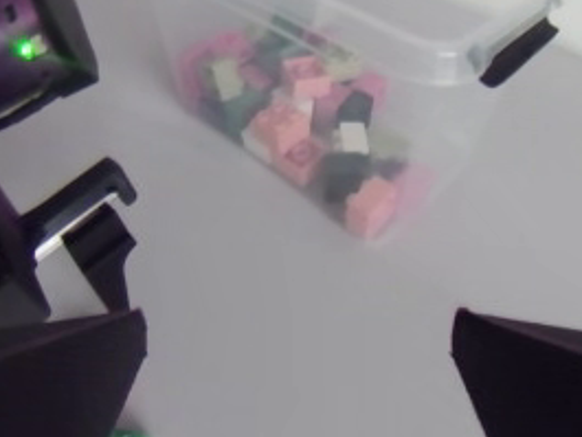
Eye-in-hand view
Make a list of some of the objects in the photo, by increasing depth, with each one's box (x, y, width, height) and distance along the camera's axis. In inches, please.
1. green toy brick: [369, 125, 39, 35]; 10.6 in
2. pink toy brick: [281, 55, 51, 44]; 11.2 in
3. white toy brick: [336, 123, 33, 31]; 11.4 in
4. pink toy brick: [312, 83, 39, 49]; 11.7 in
5. pink toy brick: [393, 163, 42, 54]; 12.1 in
6. pink toy brick: [211, 31, 44, 30]; 12.4 in
7. pink toy brick: [345, 176, 53, 63]; 12.6 in
8. pink toy brick: [248, 101, 62, 57]; 13.5 in
9. pink toy brick: [275, 136, 50, 51]; 13.9 in
10. green toy brick: [204, 90, 66, 48]; 15.0 in
11. pink toy brick: [176, 42, 37, 66]; 15.1 in

